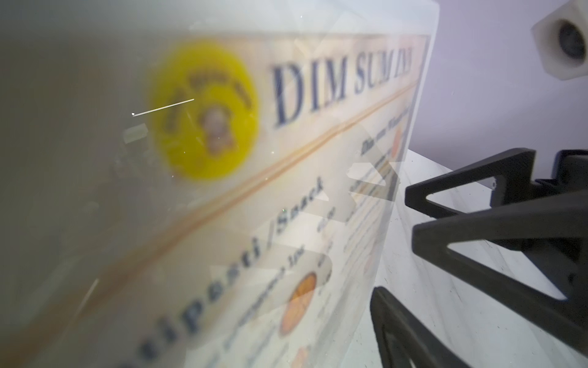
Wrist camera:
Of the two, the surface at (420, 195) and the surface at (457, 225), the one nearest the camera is the surface at (457, 225).
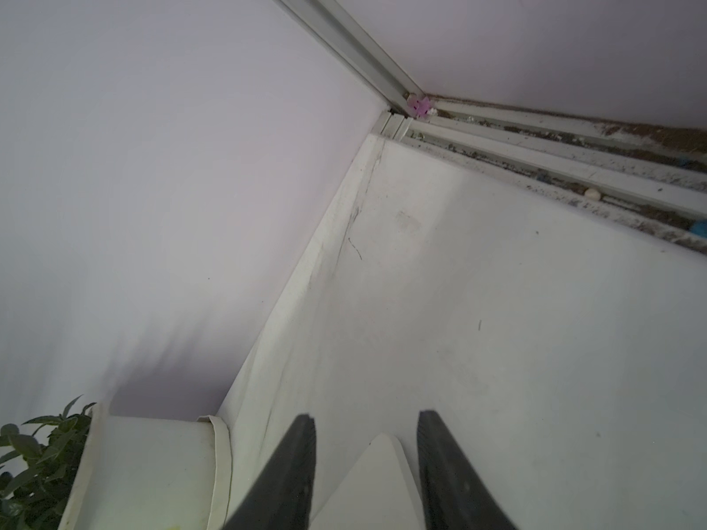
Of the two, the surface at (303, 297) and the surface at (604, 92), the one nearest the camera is the surface at (604, 92).
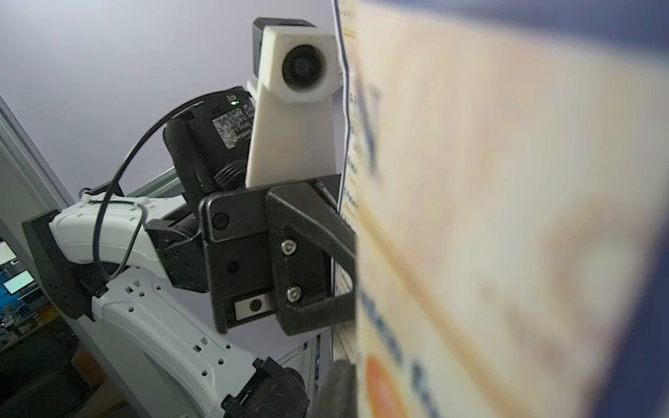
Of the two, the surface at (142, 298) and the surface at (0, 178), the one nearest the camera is the surface at (142, 298).
